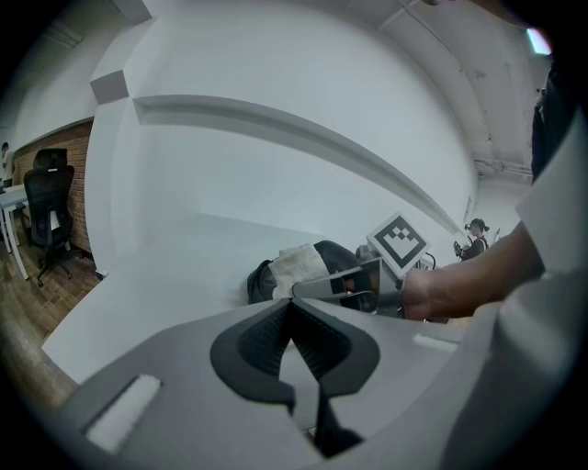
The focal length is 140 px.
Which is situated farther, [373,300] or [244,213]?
[244,213]

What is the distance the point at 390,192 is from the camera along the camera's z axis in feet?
3.90

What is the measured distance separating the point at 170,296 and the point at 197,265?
0.461ft

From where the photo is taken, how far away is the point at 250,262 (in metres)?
0.49

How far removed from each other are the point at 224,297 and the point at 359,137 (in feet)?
3.81

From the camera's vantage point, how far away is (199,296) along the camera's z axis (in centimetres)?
27.7

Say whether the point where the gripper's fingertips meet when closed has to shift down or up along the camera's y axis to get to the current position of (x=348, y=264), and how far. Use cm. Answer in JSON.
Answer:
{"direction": "down", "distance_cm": 3.4}

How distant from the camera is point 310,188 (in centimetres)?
100.4

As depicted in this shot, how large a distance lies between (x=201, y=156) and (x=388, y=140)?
1384 millimetres

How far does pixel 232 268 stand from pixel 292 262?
0.974ft

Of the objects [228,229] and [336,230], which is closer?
[228,229]

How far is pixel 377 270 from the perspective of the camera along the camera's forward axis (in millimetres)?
147

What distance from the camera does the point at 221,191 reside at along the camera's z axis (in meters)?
0.86

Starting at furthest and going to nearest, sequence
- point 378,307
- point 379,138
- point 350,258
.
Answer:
point 379,138
point 350,258
point 378,307

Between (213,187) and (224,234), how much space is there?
418mm

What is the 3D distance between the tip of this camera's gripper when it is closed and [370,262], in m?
0.10

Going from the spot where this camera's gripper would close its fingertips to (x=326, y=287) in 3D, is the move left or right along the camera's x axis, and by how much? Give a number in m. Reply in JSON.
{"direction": "right", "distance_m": 0.037}

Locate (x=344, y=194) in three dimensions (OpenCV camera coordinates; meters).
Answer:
(0.435, -0.325, 1.083)

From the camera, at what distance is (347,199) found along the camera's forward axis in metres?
1.11

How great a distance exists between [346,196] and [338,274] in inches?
42.10

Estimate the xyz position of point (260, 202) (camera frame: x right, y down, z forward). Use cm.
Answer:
(-22.5, -21.9, 95.2)

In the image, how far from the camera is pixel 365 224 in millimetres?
1233

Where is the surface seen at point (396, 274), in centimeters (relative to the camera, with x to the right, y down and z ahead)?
(11.5, 4.5, 13.0)

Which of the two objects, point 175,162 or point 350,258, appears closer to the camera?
point 350,258

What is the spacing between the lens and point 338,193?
1068 mm

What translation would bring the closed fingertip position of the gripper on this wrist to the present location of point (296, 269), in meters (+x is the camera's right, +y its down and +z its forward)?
(-0.002, 0.002, 0.097)

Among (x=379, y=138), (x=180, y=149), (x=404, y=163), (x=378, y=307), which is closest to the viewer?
(x=378, y=307)
